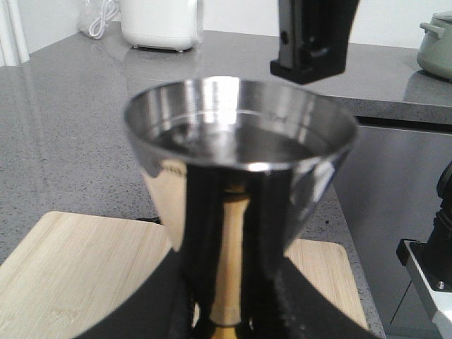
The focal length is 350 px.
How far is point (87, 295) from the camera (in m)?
0.26
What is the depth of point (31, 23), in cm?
81.5
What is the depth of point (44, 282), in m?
0.26
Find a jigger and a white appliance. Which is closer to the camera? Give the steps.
Jigger: at (239, 155), depth ~ 10.1 cm
White appliance: at (154, 24), depth ~ 89.1 cm
Compare the depths: 10.1 < 89.1
Answer: jigger
